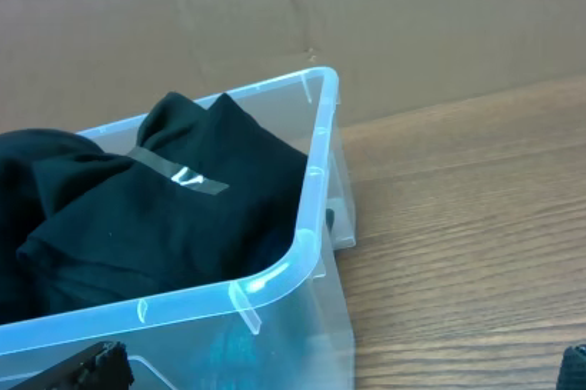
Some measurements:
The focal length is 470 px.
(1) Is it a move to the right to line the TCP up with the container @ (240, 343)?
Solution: nope
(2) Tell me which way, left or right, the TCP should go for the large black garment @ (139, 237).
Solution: left
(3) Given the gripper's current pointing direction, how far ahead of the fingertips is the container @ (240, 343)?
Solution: 3.5 in
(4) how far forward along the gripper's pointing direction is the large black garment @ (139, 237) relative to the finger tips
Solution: 5.9 in
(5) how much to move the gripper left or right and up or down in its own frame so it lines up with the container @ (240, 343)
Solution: left by 1.8 in, down by 2.9 in
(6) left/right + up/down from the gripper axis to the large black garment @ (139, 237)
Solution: left by 4.4 in, down by 2.1 in
